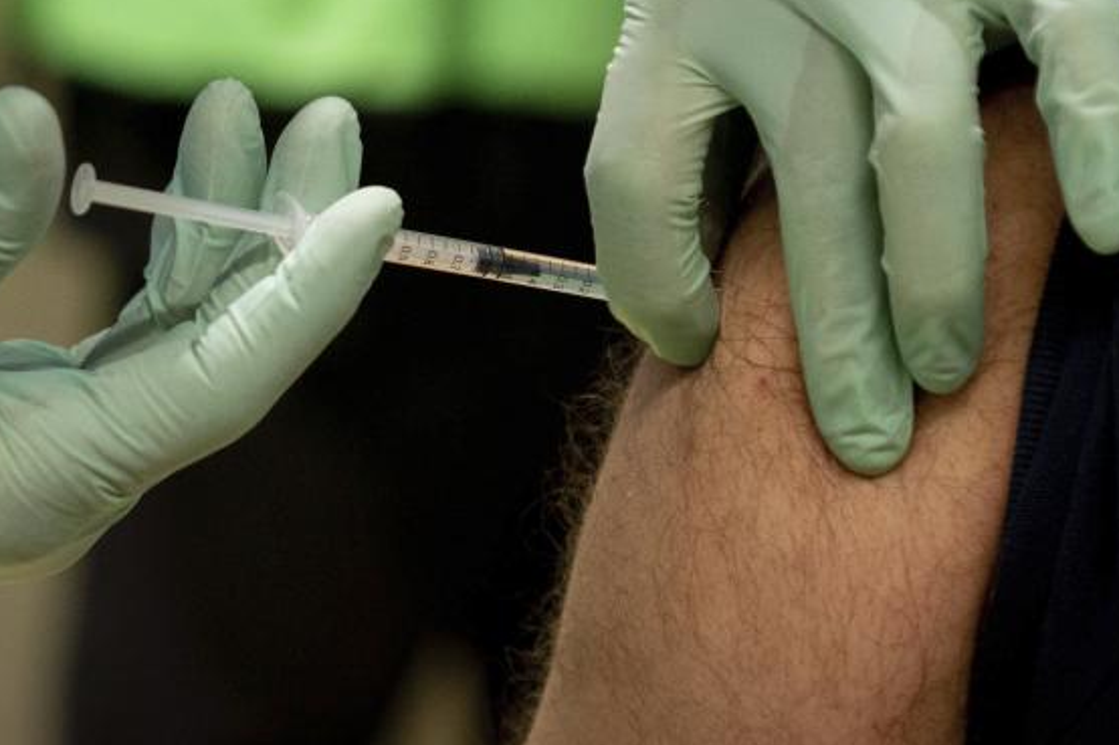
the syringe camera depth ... 599 mm
